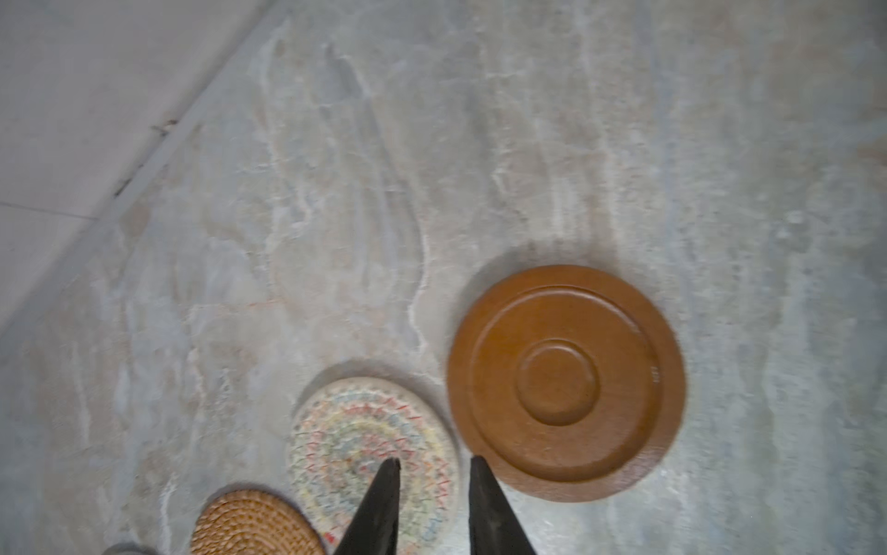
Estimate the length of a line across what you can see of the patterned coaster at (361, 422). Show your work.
Real span ~ 10.6 cm
Edge pixels: (289, 455), (459, 474)
Apparent span = sqrt((459 - 289)**2 + (474 - 455)**2) = 171 px
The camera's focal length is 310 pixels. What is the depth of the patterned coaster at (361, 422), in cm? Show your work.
Distance = focal length * real span / apparent span = 310 * 10.6 / 171 = 19.2 cm
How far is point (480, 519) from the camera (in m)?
0.07
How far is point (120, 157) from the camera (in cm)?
23.3
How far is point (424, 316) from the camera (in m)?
0.18
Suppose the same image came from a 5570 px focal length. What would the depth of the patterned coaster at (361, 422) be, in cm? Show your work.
Distance = focal length * real span / apparent span = 5570 * 10.6 / 171 = 345.3 cm
